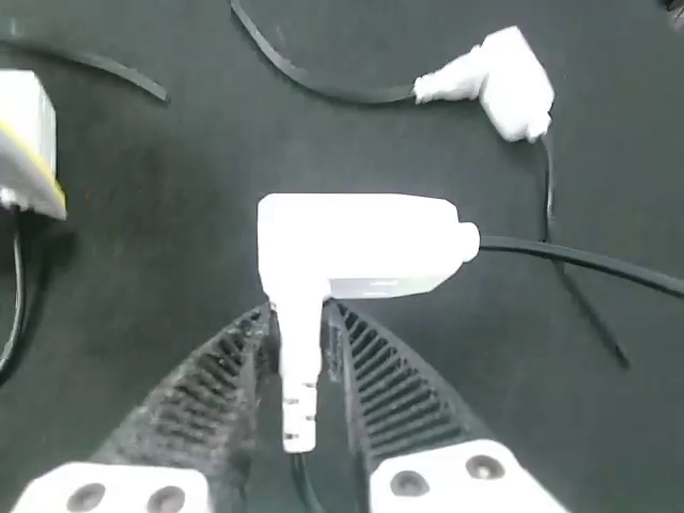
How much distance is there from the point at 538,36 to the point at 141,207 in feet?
0.86

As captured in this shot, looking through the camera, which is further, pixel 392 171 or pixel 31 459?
pixel 392 171

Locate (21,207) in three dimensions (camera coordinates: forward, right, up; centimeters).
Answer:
(22.8, -14.7, 2.0)

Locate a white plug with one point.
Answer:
(363,244)

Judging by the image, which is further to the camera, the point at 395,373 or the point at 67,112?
the point at 67,112

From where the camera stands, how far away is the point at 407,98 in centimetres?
28.1

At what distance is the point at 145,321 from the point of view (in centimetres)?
22.0

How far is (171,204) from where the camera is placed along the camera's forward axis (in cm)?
24.0

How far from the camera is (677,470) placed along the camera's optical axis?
229 mm

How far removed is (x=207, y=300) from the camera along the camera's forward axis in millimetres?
227

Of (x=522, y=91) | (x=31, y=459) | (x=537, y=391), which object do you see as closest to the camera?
(x=31, y=459)

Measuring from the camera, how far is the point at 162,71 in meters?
0.27

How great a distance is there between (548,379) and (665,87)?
0.700 feet

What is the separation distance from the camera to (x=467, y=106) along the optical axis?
28.5 centimetres

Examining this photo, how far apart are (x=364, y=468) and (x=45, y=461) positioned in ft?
0.57

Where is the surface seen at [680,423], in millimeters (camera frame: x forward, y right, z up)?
(237, 169, -85)

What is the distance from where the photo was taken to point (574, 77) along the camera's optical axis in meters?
0.30

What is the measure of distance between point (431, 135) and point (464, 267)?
7.9cm
